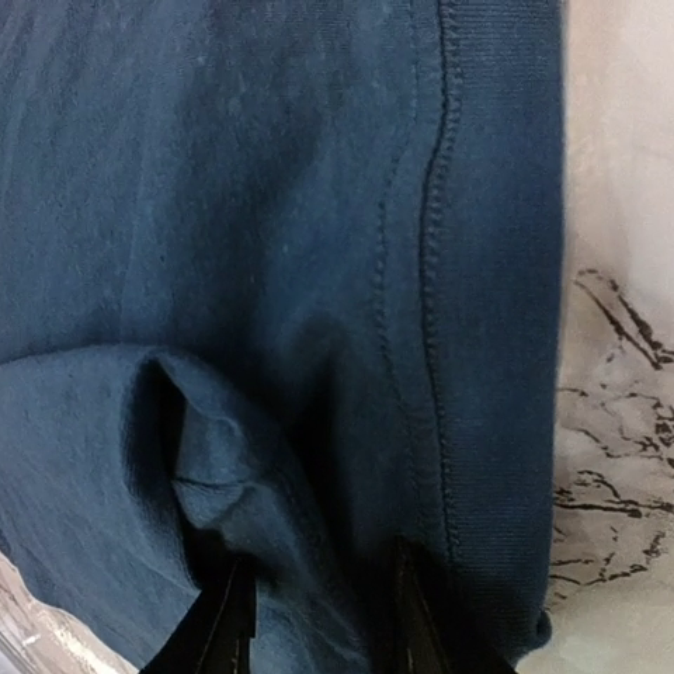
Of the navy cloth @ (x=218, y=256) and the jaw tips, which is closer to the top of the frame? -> The navy cloth @ (x=218, y=256)
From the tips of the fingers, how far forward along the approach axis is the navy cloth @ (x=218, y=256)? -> 0.028 metres
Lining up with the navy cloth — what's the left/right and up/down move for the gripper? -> Left: 0.020 metres; up: 0.061 metres
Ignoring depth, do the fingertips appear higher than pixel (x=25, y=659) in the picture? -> Yes
